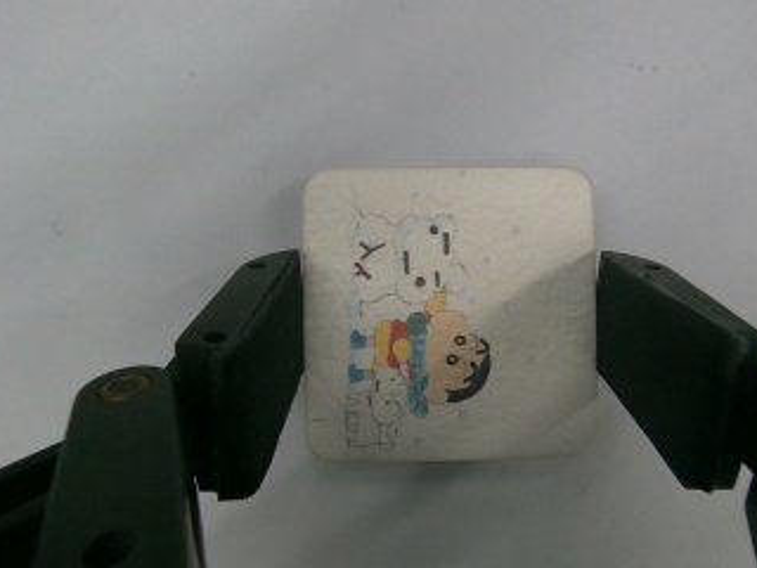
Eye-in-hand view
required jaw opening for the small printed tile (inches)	2
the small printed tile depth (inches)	4
